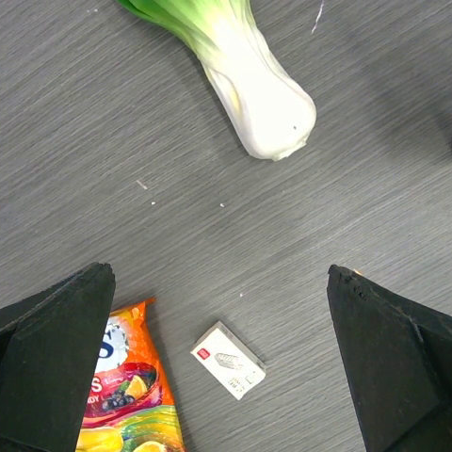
With respect to the gripper tips, the lateral displacement of the snack packet at column 129, row 411 is 3 inches to the left.
Along the gripper's pointing direction, the bok choy at column 271, row 112 lies ahead of the fingertips by 5 inches.
